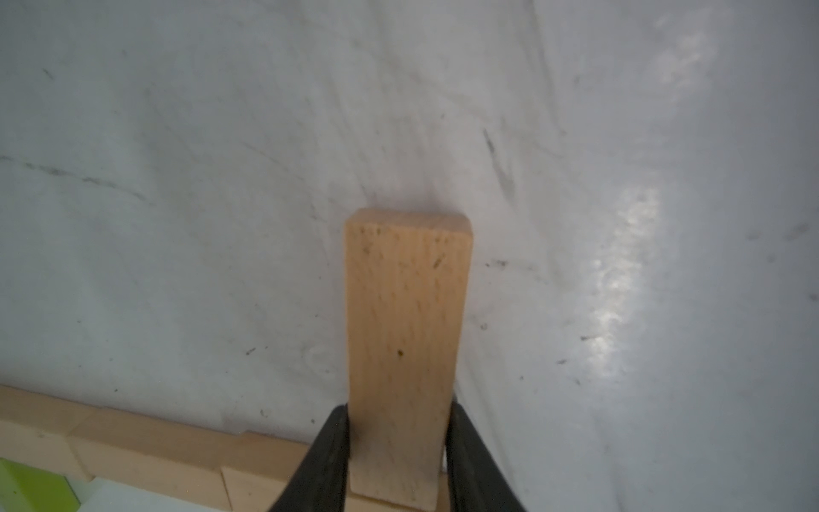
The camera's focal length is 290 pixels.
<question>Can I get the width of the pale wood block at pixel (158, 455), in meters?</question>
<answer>Approximately 0.029m.</answer>
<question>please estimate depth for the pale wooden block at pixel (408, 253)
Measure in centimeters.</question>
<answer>Approximately 6.4cm.</answer>
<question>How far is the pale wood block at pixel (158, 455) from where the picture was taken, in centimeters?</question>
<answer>Approximately 11.4cm.</answer>
